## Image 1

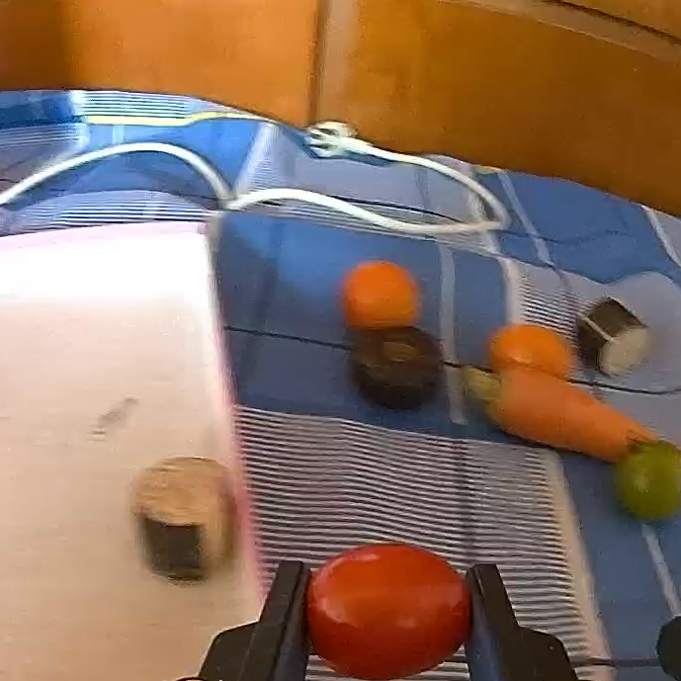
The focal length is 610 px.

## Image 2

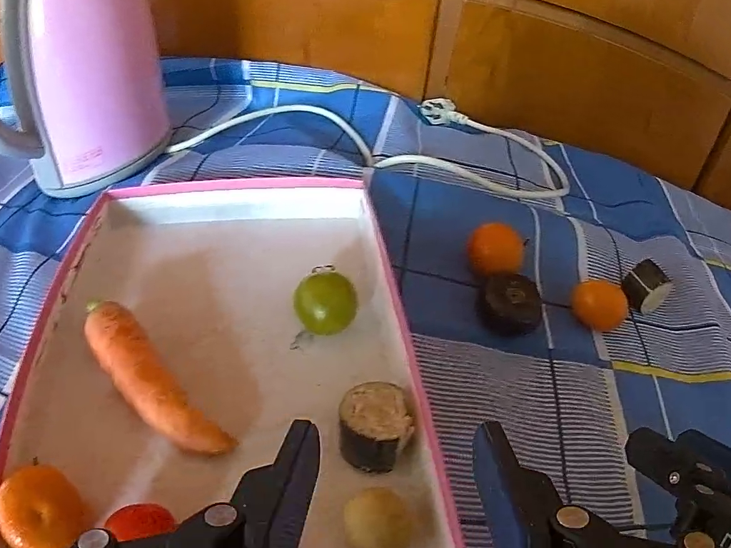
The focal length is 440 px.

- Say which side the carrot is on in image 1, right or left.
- Right
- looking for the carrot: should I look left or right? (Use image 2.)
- Left
